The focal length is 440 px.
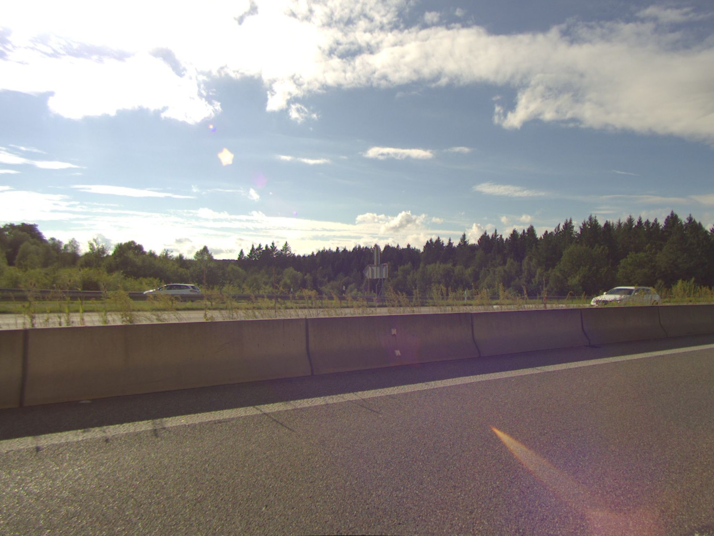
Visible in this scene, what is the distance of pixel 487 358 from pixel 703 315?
33.2 ft

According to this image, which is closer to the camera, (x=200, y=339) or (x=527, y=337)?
(x=200, y=339)

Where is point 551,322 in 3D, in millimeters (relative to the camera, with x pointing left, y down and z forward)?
(-4314, 1156, 9797)

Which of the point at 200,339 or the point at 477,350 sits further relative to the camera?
the point at 477,350

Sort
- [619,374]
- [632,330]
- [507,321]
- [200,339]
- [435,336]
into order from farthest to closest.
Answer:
[632,330] → [507,321] → [435,336] → [619,374] → [200,339]

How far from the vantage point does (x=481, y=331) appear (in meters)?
8.69

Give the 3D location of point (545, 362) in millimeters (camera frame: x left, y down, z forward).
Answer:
(-3288, 1581, 7690)

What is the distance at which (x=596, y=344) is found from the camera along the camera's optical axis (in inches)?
385

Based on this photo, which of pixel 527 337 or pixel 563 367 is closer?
pixel 563 367

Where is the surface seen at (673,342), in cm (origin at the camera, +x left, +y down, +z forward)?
(-737, 168, 1033)

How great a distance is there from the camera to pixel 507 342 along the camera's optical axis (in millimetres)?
8885

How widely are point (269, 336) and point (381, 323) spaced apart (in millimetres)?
2024

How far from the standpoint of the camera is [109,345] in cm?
537

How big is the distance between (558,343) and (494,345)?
6.15ft

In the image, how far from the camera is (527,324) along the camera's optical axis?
9.43 meters

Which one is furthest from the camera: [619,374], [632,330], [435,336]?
[632,330]

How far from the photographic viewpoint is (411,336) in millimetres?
7831

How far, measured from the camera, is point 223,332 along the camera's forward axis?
609 centimetres

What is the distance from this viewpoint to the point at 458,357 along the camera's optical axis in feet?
26.2

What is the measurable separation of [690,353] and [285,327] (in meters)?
8.04

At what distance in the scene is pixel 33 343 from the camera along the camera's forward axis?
16.3ft

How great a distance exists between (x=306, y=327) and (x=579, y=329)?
685 centimetres

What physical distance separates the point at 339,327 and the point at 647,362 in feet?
18.4
